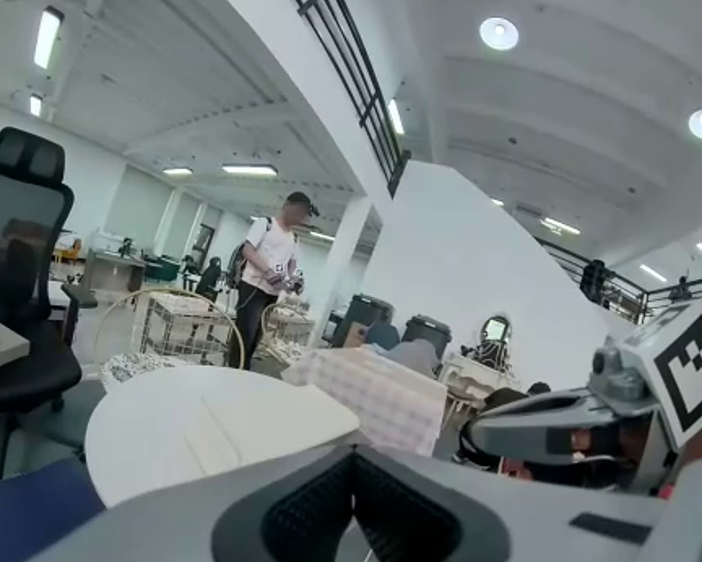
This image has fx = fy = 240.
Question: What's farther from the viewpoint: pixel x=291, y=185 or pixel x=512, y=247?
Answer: pixel x=291, y=185

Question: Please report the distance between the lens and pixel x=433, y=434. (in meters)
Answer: about 0.78 m

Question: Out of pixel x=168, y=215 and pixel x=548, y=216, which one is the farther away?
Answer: pixel x=548, y=216

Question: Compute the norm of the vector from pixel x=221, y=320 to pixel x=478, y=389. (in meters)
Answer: about 3.07 m

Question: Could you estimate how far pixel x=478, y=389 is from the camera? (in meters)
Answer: about 2.78 m

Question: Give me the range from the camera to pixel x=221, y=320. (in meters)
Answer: about 1.82 m

